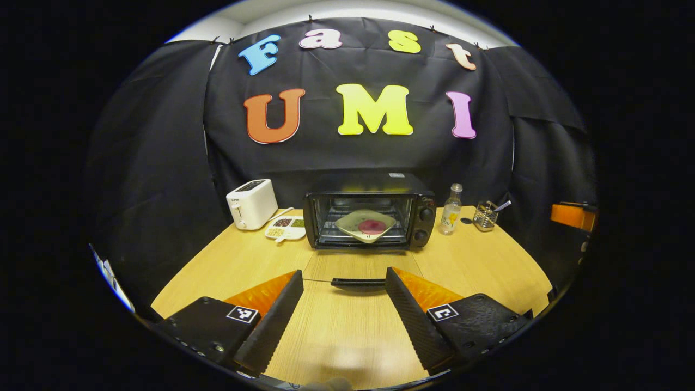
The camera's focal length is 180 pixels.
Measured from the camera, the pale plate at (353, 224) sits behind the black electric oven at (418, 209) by 0.107 meters.
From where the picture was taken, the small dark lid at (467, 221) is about 0.559 meters away.
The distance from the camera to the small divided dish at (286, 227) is 0.563 meters.
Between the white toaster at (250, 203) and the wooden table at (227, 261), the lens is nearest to the wooden table.
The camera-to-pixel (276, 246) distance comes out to 0.483 meters.
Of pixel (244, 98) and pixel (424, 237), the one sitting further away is pixel (244, 98).
